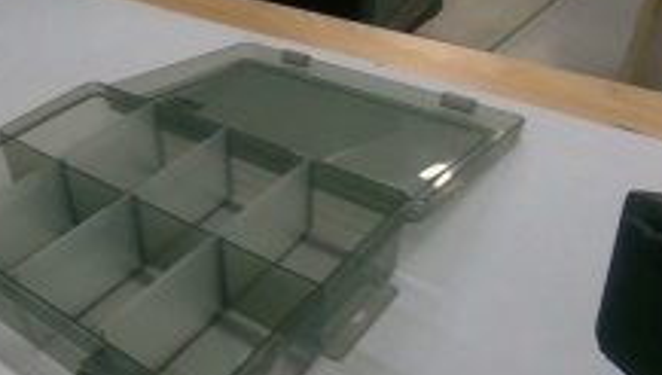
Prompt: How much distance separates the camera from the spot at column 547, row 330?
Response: About 27.8 centimeters.

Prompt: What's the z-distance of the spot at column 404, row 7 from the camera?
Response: About 195.4 centimeters.

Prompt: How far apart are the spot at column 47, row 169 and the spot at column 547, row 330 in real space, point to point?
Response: About 22.5 centimeters.

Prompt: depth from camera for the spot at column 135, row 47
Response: About 47.7 centimeters.

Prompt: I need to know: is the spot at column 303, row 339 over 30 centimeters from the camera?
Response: No.

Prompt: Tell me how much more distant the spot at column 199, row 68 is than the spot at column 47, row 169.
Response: About 14.4 centimeters.

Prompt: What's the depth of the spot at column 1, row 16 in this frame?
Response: About 53.8 centimeters.

